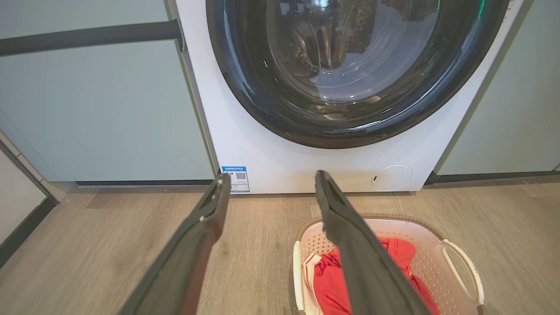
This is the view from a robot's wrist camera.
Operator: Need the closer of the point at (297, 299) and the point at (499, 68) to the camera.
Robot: point at (297, 299)
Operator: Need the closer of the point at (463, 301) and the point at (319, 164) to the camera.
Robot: point at (463, 301)
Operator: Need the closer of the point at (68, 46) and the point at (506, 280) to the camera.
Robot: point at (68, 46)
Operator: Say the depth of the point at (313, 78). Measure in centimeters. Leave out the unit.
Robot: 45.2
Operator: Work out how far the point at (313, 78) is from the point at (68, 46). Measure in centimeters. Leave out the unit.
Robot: 49.1
